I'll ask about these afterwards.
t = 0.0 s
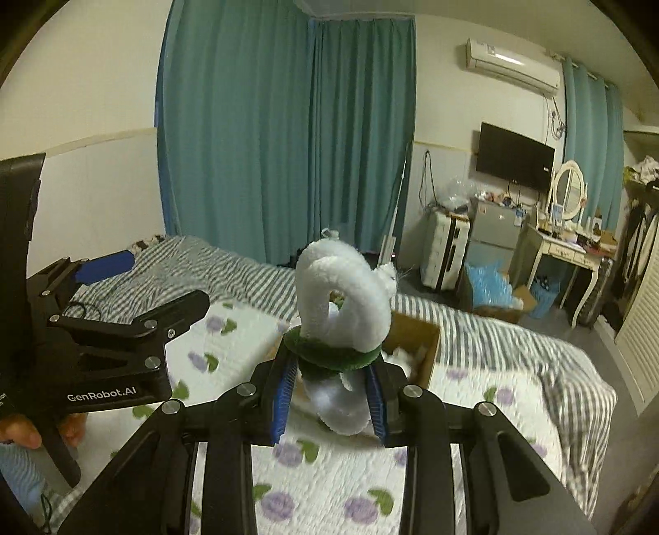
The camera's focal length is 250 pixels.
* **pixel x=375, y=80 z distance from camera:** 1.69 metres
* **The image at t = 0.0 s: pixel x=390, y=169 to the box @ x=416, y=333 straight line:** 1.96 metres
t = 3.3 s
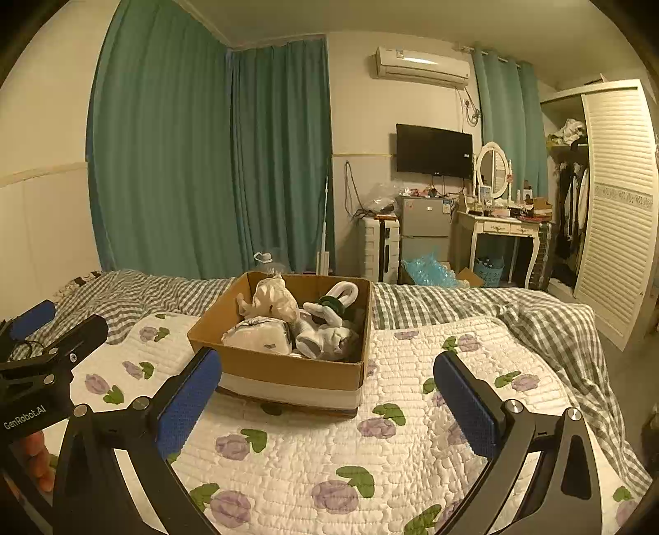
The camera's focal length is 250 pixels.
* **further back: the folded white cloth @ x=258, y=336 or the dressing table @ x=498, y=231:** The dressing table
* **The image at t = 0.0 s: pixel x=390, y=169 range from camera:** 2.04 metres
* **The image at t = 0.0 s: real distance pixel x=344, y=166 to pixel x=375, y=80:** 0.88 metres
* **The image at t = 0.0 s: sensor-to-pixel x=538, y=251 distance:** 1.42 metres
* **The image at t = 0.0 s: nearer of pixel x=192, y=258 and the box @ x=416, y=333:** The box @ x=416, y=333
